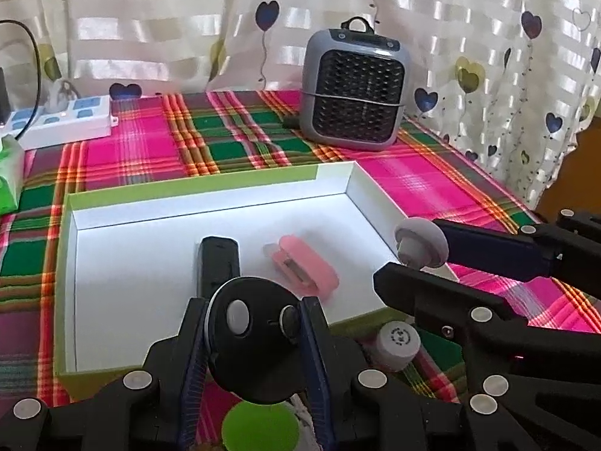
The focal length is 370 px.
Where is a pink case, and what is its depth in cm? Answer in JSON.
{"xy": [304, 268], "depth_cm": 23.1}
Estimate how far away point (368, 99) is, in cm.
37.3
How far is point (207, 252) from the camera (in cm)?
23.9
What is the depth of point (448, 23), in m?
0.504
